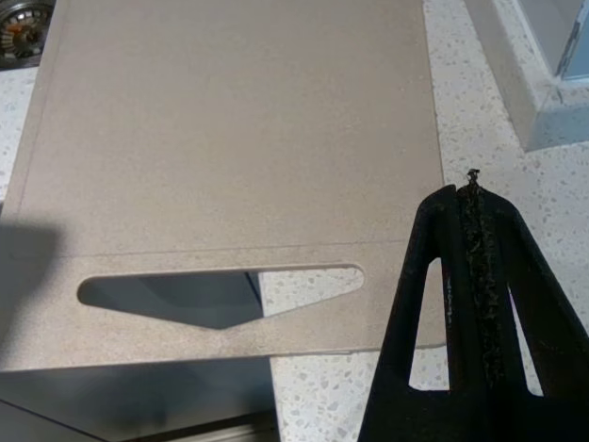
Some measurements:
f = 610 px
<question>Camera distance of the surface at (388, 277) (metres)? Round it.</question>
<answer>0.33 m.</answer>
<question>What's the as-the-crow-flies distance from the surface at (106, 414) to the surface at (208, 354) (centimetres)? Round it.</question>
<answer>61 cm.</answer>
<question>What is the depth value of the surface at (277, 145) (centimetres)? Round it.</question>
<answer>38 cm.</answer>
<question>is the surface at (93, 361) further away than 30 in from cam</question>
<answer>No.</answer>
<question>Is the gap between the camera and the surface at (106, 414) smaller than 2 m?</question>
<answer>Yes.</answer>
